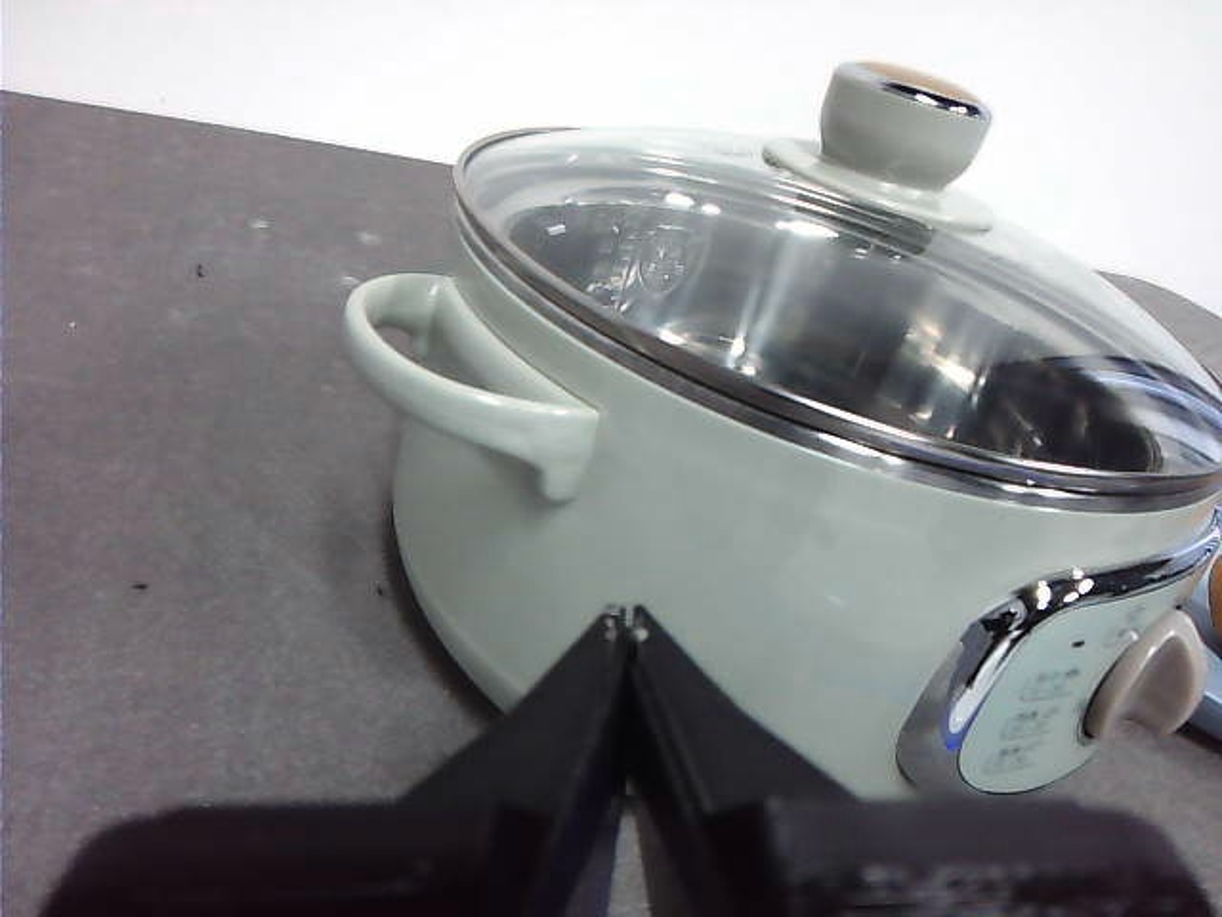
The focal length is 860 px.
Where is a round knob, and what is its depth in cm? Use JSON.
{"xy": [902, 125], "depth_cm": 22.9}
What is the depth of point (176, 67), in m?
0.641
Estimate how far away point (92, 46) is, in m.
0.619
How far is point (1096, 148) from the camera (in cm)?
88.8
